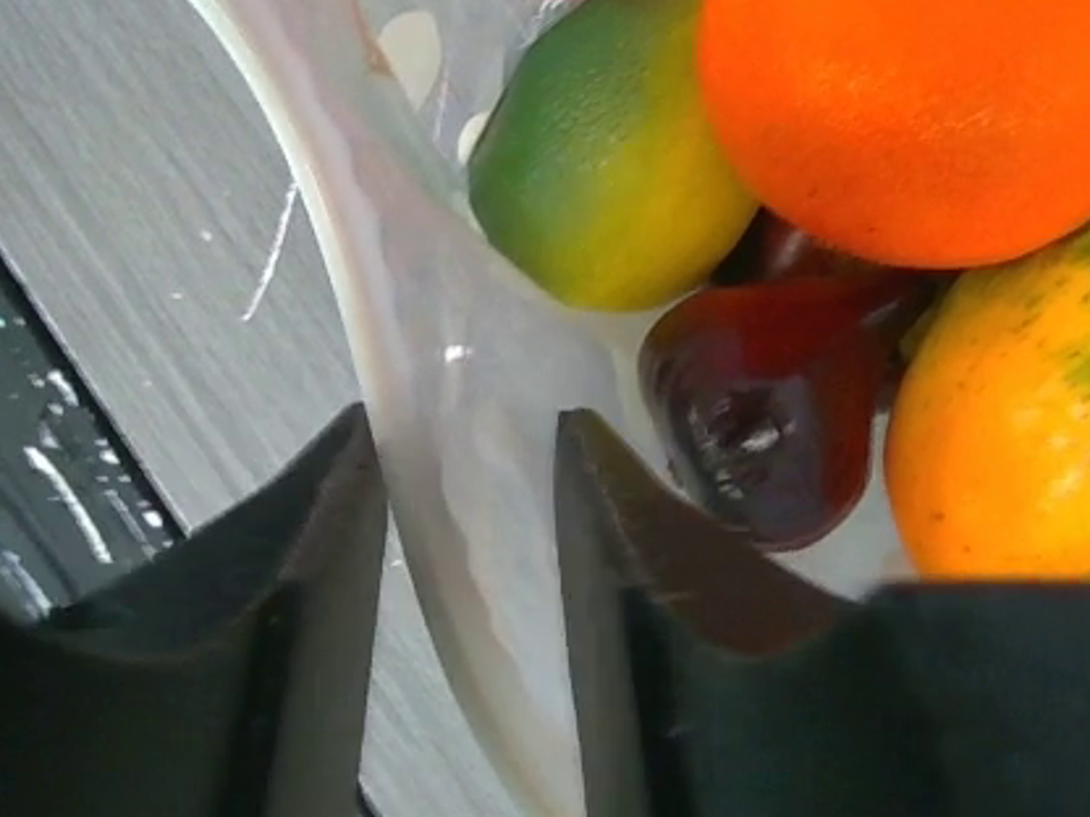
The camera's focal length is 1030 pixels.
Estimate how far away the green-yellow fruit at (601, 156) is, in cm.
20.7
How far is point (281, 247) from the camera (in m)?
0.337
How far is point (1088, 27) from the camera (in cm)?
14.4
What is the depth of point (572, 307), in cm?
21.2
